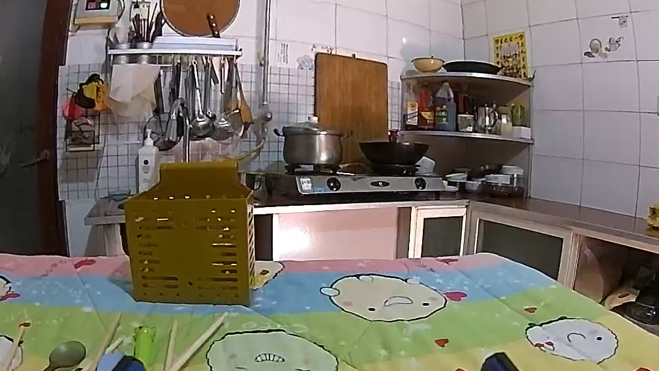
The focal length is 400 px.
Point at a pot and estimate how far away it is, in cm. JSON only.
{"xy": [311, 144], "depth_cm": 155.2}
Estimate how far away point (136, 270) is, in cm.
46.7
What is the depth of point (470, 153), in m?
2.291
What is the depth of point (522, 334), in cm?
35.7
